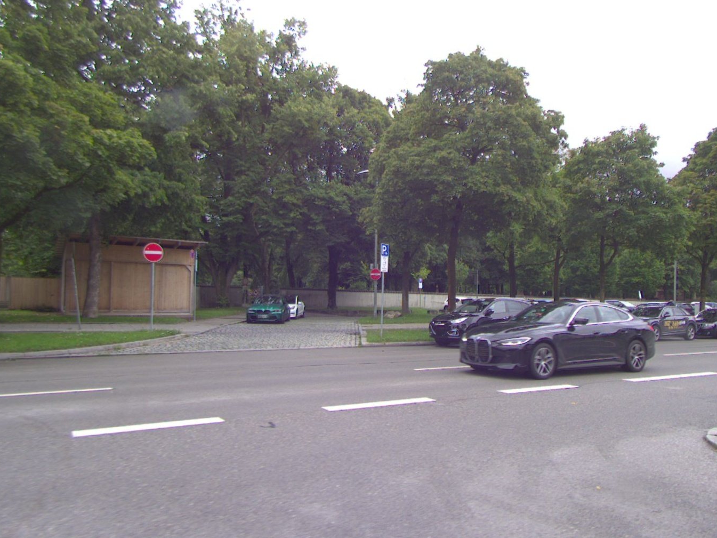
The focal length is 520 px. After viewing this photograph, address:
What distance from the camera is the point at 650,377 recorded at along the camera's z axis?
9606 millimetres

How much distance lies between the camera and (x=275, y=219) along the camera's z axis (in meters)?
35.4

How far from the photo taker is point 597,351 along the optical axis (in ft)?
34.8

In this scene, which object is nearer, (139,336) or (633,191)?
(139,336)

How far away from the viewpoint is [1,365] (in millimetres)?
10550

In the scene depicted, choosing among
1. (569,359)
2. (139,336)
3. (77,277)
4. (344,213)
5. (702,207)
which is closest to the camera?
(569,359)

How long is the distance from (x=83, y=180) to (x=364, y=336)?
32.1ft

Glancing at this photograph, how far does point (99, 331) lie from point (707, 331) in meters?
26.1

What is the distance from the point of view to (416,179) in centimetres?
2002

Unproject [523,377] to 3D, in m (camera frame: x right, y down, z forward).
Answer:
(2.98, 1.89, 9.40)

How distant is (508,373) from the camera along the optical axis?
9.88 metres

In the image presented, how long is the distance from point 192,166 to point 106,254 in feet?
20.7

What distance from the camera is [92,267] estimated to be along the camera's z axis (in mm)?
21836

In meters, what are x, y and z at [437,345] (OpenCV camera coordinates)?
(2.49, 2.33, 16.52)

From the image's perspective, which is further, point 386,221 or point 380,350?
point 386,221

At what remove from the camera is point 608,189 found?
23.4 m

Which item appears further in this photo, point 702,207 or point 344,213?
point 344,213

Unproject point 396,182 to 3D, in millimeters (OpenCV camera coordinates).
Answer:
(1408, -3110, 19778)

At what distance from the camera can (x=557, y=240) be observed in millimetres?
32163

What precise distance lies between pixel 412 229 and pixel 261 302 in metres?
9.05

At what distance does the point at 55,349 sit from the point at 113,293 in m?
14.0

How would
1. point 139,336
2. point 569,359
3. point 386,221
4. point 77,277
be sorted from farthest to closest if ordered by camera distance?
point 77,277 → point 386,221 → point 139,336 → point 569,359

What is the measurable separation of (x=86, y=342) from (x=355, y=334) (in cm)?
887
